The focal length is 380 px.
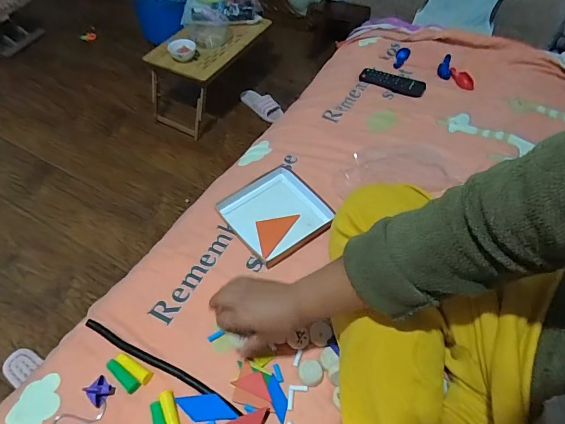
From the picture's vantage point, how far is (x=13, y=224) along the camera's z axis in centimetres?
130.6

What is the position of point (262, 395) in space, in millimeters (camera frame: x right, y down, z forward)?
(-28, 257, 530)

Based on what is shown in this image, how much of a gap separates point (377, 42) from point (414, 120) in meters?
0.352

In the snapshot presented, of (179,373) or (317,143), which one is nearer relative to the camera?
(179,373)

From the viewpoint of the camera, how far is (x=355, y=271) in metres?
0.421

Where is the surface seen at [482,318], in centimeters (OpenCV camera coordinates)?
(23.7, 12.6, 45.4)

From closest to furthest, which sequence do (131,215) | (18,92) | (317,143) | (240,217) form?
1. (240,217)
2. (317,143)
3. (131,215)
4. (18,92)

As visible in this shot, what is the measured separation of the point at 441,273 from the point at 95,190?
1343 mm

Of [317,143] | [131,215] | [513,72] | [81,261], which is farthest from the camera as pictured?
[131,215]

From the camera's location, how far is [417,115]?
945 millimetres

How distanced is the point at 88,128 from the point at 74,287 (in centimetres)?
82.8

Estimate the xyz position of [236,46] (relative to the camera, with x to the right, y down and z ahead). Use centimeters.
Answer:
(-18.7, -66.7, 153.3)

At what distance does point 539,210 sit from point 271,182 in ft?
1.759

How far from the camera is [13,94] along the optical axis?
1.811m

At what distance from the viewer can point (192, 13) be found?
163.2cm

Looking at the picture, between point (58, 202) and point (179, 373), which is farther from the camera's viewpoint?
point (58, 202)

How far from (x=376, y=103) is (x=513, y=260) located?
0.716m

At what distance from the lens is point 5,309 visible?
1.101 m

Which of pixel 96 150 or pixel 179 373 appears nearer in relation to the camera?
pixel 179 373

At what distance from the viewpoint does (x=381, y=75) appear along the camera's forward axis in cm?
104.0

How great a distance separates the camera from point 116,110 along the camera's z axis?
5.651 feet

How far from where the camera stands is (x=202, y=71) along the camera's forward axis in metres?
1.424

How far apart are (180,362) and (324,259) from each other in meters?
0.293
